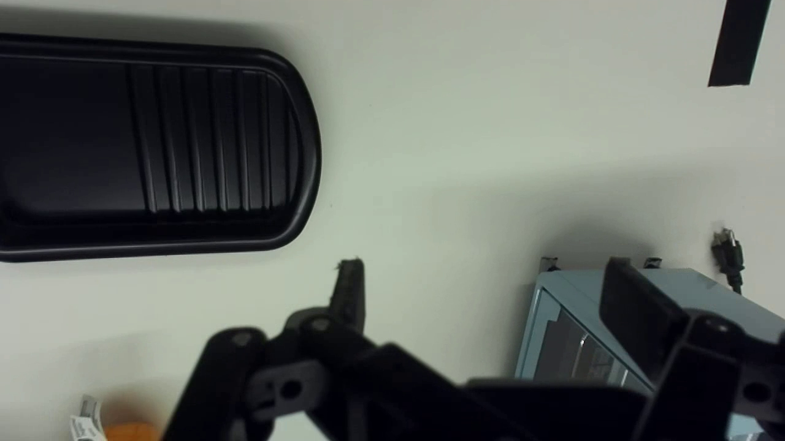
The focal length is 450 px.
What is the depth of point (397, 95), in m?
0.368
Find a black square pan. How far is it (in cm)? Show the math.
Location: (159, 147)
Edge pixels: (160, 43), (160, 255)
Span in the image = 255 - 43 = 212 px
True span ≈ 15.3 cm
Distance from the camera = focal length · true span / span in the image = 450 · 15.3 / 212 = 32.5 cm
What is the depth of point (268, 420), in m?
0.112
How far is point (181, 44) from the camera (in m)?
0.299
